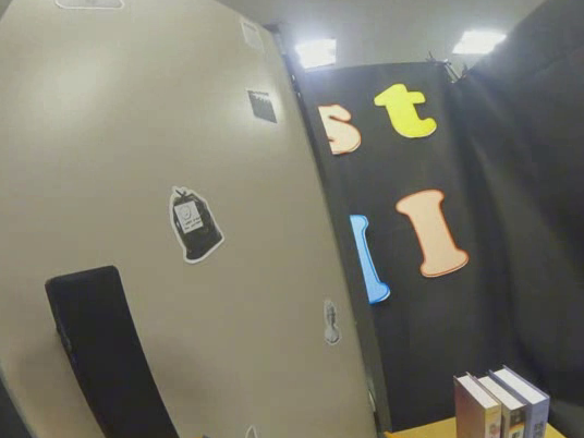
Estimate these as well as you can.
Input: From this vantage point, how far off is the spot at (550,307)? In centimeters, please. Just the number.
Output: 80.8
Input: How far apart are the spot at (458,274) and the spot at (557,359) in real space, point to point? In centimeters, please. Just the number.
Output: 44.5
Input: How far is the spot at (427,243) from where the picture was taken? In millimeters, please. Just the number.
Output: 1053
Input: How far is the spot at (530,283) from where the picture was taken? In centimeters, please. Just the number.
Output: 87.7
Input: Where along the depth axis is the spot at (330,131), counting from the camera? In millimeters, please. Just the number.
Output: 1185
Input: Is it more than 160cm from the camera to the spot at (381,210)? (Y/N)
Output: N
